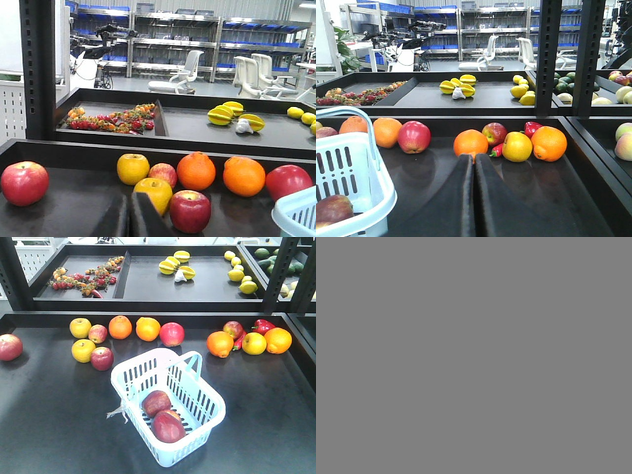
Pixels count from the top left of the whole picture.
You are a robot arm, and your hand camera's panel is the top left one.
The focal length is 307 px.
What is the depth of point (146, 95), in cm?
157.4
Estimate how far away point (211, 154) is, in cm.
82.0
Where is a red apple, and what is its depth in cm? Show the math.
Location: (189, 210)
Endpoints: (190, 190), (190, 233)
Size in the image = 233 - 190 = 43 px
True size ≈ 8.2 cm
Depth = focal length * true size / size in the image = 307 * 8.2 / 43 = 58.5 cm
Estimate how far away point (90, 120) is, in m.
1.20
